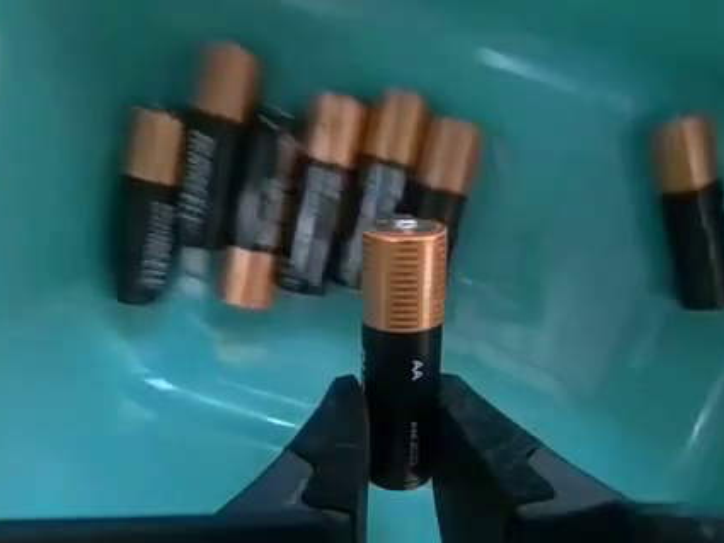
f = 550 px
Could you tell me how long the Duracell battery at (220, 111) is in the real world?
60mm
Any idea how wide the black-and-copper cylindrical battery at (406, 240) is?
13mm
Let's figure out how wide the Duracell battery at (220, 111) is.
12mm
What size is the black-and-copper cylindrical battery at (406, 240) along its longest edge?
47mm
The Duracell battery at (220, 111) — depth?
134mm
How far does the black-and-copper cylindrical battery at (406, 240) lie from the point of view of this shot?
89mm
